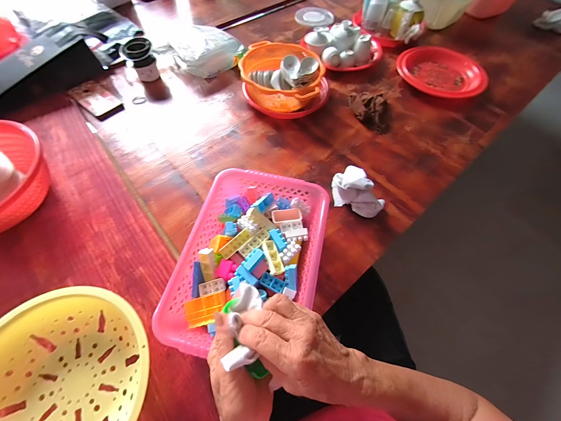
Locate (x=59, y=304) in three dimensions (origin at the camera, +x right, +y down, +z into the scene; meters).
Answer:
(-0.352, 0.150, 0.377)

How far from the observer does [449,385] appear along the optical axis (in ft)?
0.924

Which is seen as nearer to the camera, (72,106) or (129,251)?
(129,251)

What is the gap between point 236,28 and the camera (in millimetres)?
842

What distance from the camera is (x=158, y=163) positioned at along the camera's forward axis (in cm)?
56.0

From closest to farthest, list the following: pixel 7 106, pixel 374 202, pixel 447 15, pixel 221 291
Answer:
pixel 221 291
pixel 374 202
pixel 7 106
pixel 447 15

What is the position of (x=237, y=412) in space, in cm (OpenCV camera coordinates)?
(-4.1, 19.2, 22.4)

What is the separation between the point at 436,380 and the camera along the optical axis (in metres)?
0.284

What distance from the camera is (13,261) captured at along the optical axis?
44.3cm

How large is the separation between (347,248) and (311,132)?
0.327 metres

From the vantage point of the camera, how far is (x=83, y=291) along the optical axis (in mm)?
358

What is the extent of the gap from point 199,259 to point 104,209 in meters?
0.267

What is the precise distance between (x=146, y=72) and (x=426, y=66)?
0.848 m

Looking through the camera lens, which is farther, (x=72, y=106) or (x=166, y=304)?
(x=72, y=106)

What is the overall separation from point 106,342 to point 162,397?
0.425 ft

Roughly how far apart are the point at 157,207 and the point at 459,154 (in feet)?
2.406

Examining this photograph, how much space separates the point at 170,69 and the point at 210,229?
1.982 ft

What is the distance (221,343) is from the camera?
248mm

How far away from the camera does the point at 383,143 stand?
1.935 feet

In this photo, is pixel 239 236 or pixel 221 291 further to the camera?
pixel 239 236

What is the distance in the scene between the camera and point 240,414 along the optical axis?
22.5 centimetres

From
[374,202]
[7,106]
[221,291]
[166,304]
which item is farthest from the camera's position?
[7,106]

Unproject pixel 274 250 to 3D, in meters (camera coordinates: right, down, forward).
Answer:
(-0.011, 0.070, 0.415)
